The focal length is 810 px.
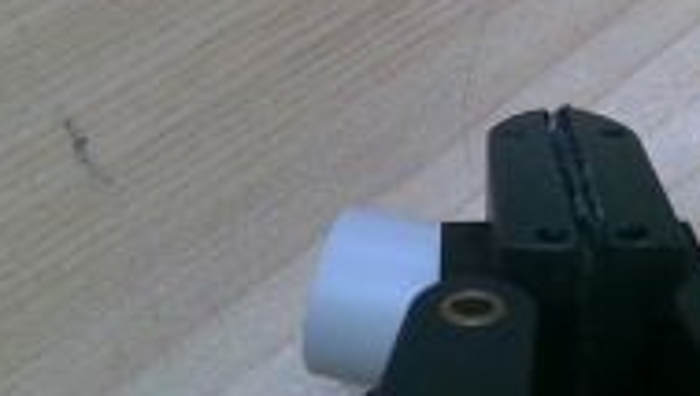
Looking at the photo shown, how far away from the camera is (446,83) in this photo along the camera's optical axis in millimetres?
143

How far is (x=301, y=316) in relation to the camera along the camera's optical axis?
13.7cm

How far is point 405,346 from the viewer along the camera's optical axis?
0.225 ft

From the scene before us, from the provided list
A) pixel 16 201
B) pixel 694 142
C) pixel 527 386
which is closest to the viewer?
pixel 527 386

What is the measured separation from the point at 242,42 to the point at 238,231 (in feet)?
0.119

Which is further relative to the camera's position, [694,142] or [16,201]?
[16,201]

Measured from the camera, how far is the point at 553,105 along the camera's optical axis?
138 millimetres

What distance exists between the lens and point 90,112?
0.155 meters

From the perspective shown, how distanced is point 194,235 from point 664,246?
90mm

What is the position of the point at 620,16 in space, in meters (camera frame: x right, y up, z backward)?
(0.050, 0.033, -0.140)

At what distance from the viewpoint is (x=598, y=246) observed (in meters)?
0.077

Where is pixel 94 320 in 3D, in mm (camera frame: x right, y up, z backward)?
(-42, -20, -144)

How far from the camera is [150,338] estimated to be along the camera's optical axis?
14.1 centimetres

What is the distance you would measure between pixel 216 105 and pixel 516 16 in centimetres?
5.7

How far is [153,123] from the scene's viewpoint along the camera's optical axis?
0.152 metres

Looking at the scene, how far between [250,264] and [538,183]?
6.7cm

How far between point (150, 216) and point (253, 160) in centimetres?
2.0

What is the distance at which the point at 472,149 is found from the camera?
0.139 m

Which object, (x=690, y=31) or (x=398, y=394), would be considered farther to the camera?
(x=690, y=31)

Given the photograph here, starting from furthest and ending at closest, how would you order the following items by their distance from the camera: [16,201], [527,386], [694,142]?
[16,201], [694,142], [527,386]

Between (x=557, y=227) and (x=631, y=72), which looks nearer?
(x=557, y=227)

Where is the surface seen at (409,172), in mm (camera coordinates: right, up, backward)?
(11, 5, -140)

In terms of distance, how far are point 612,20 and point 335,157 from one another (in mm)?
56
